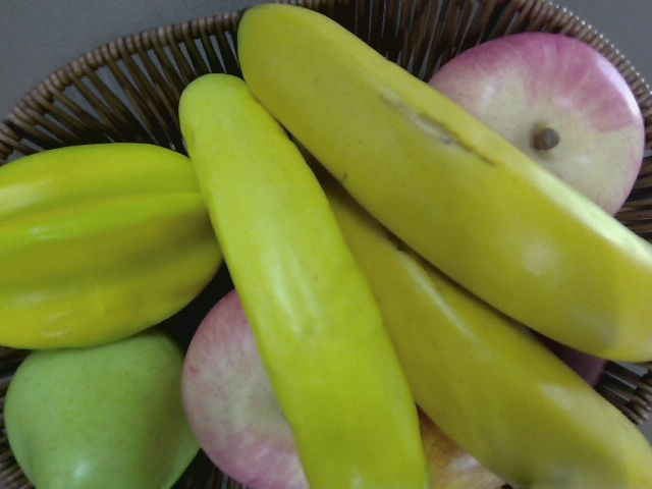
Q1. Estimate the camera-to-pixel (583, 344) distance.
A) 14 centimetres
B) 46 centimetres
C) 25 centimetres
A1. A)

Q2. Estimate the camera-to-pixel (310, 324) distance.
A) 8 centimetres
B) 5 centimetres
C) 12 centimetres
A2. C)

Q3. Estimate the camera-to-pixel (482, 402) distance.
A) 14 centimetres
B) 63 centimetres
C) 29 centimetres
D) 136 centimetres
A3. A)

